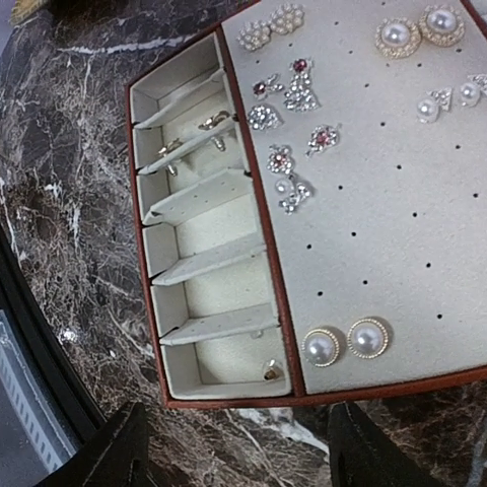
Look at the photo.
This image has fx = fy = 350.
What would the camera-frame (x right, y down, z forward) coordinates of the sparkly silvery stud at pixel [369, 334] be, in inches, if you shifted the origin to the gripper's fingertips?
(1.4, -1.1, -0.2)

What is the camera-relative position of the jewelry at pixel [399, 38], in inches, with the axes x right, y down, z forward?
(2.0, -2.6, 3.5)

